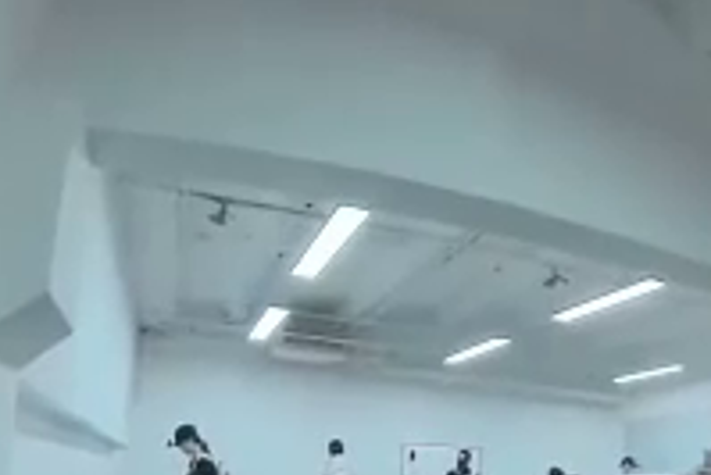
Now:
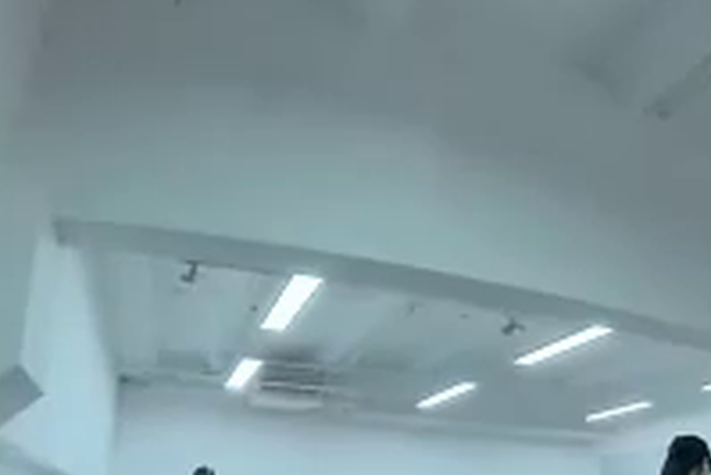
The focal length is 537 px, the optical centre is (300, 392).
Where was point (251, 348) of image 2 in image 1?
[277, 297]
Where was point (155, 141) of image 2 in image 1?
[199, 49]
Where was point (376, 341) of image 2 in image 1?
[407, 292]
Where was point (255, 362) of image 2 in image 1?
[280, 312]
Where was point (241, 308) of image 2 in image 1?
[268, 255]
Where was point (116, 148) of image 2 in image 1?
[155, 56]
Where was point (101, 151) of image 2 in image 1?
[138, 59]
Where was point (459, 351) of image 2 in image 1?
[491, 305]
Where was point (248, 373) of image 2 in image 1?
[272, 323]
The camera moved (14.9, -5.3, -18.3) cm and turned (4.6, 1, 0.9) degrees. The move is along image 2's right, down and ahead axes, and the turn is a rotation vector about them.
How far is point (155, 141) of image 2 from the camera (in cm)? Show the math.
In image 1: (199, 49)
Lens distortion: too large to triangulate
Depth by eye ~ 172.3 cm
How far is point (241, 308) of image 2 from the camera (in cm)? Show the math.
In image 1: (268, 255)
Lens distortion: small
With the camera's turn undone = (268, 255) rotated by (-4.6, -1, -0.9) degrees = (257, 301)
Parallax in x = 257 - 241 = 16 px
Pixels from centre = 257 - 300 = -43 px
Depth = (focal length * move right - pixels from centre * move ahead) / parallax = (537 * 14.9 - (-43) * (-18.3)) / 16 = (8001.3 - 786.9) / 16 = 7214.4 / 16 = 450.9 cm
